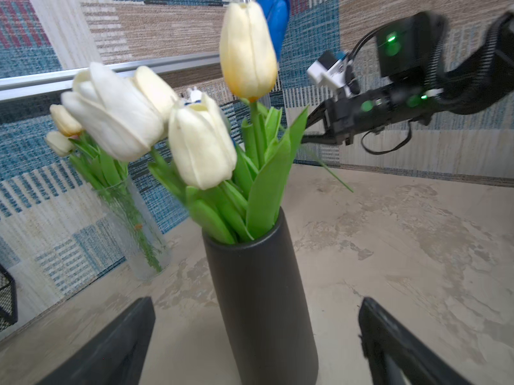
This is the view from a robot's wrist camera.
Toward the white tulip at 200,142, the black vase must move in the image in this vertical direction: up.
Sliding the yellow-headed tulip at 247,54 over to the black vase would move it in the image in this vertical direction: down.
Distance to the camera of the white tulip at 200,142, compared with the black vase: closer.
